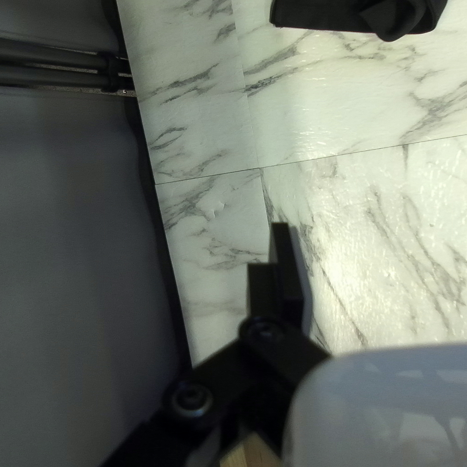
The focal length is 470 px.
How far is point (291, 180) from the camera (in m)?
0.594
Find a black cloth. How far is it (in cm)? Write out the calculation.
Location: (394, 18)
Edges: (270, 20), (437, 20)
Span in pixels = 437 - 270 = 167 px
True span ≈ 18.2 cm
Depth = focal length × true span / span in pixels = 470 × 18.2 / 167 = 51.2 cm
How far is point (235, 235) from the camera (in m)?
0.639
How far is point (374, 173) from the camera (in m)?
0.558
